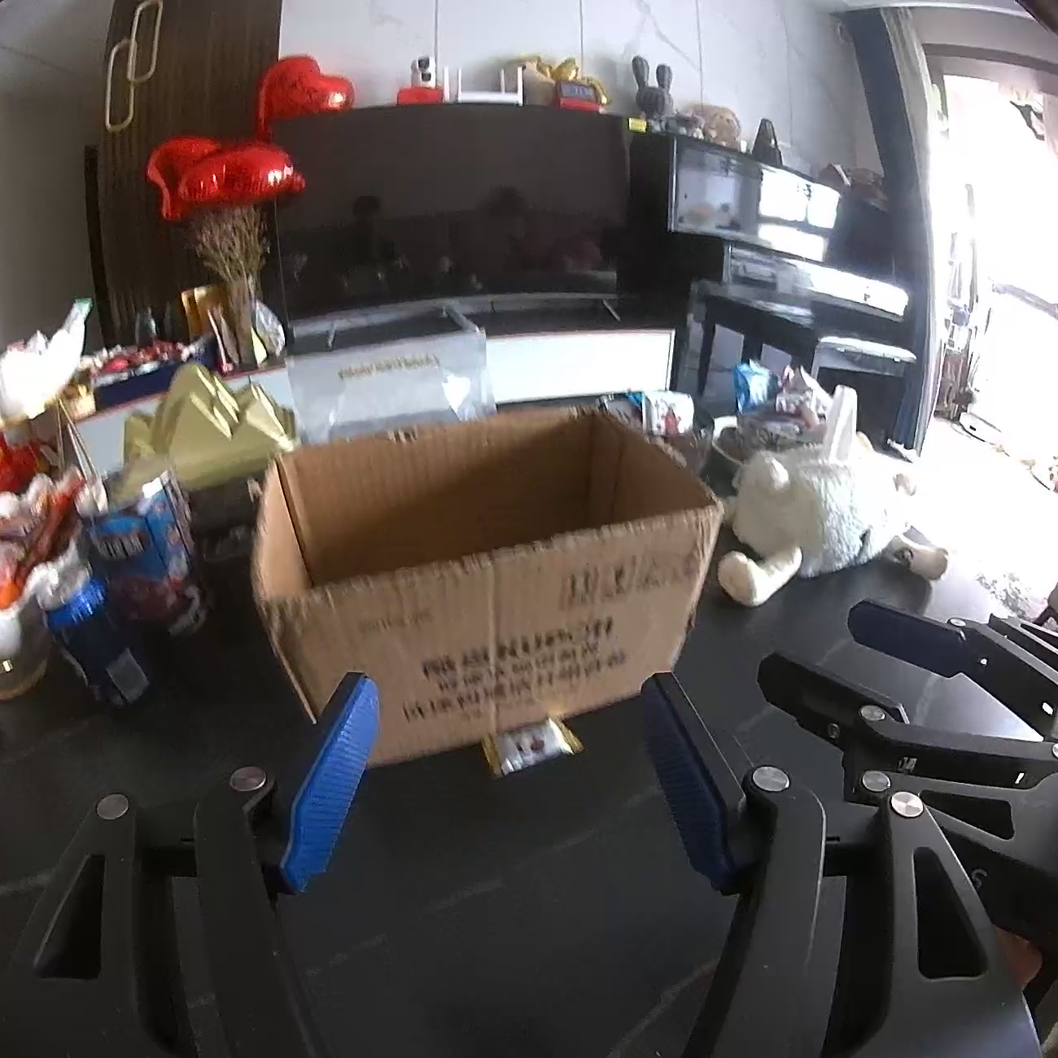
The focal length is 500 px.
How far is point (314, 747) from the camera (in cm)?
8.4
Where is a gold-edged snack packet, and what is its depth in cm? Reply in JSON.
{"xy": [531, 745], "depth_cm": 29.2}
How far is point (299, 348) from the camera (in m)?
1.337
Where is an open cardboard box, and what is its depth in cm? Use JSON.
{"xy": [481, 587], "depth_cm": 21.7}
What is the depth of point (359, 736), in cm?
10.3
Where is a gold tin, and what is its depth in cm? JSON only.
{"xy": [214, 430], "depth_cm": 40.8}
